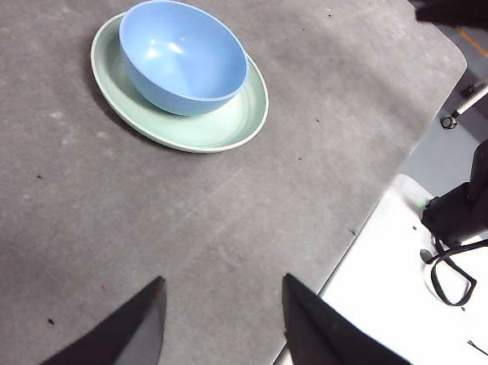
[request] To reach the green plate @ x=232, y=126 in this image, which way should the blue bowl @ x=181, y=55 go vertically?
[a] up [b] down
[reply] [b]
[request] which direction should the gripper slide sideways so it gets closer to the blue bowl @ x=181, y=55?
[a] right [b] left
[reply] [b]
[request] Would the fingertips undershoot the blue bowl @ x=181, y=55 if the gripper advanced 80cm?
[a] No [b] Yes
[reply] [a]
